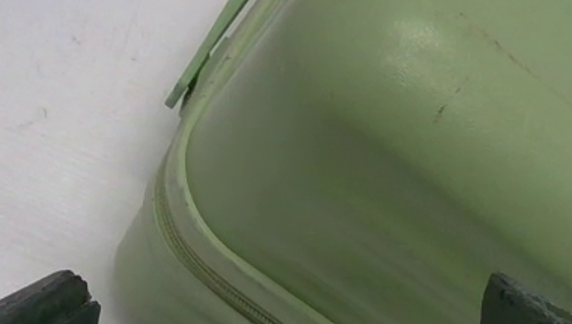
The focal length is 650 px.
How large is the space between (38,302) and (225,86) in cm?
10.4

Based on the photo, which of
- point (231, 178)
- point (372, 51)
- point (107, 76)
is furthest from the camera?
point (107, 76)

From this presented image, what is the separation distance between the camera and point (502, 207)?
0.169m

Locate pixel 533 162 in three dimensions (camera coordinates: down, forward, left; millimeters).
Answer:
(0, 168, -65)

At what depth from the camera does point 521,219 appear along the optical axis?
0.555ft

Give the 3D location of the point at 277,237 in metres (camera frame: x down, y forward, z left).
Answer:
(0.024, 0.204, 0.002)

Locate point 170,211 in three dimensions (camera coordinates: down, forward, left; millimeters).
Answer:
(18, 229, 40)

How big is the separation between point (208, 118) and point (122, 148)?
19.1 cm

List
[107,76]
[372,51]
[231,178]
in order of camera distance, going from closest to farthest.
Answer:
[372,51], [231,178], [107,76]

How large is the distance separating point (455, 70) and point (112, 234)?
0.810 feet

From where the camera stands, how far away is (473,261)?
0.181 meters

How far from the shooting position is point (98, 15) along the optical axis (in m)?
0.422

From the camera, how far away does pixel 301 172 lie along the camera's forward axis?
0.181 meters

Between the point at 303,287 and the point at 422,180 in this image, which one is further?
the point at 303,287

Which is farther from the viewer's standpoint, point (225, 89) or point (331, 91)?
point (225, 89)

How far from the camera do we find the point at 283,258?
21.0cm

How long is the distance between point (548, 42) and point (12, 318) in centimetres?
15.3

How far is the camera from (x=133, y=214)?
0.371 meters

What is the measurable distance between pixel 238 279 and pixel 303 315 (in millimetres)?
26

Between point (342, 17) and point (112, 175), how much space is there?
243mm

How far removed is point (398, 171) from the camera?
0.554 ft

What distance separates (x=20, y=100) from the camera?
37.3cm

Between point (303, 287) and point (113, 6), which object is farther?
point (113, 6)
